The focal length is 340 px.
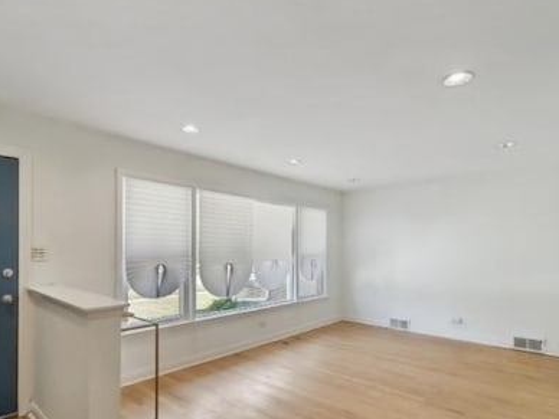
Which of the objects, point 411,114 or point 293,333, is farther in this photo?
point 293,333

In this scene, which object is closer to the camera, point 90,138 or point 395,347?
point 90,138

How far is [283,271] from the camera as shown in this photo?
212 inches

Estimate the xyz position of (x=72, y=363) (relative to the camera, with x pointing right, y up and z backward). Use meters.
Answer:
(-1.32, -0.99, -2.04)

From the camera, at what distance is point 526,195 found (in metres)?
4.75

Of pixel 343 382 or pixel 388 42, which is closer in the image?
pixel 388 42

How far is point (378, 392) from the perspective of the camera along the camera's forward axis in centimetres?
317

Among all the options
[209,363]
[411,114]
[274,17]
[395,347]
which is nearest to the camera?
[274,17]

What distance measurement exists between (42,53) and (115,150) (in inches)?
57.4

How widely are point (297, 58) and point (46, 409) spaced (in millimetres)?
3027

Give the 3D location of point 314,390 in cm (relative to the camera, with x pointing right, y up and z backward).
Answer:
(35, -179, -317)

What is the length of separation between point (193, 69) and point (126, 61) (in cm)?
40

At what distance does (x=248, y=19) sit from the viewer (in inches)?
68.1

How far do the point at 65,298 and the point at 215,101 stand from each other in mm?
1764

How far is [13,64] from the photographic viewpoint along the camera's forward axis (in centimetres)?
213

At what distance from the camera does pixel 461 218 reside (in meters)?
5.27

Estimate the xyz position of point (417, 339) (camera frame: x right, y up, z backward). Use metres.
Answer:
(2.14, -2.04, -5.15)

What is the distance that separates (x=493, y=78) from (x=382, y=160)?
2.10 m

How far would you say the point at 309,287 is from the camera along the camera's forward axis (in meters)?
5.94

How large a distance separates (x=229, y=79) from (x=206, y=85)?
187 millimetres

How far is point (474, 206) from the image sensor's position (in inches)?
203

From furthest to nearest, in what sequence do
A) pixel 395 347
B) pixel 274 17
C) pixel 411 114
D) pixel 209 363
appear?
pixel 395 347 > pixel 209 363 > pixel 411 114 > pixel 274 17

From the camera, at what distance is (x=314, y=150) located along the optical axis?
396 cm
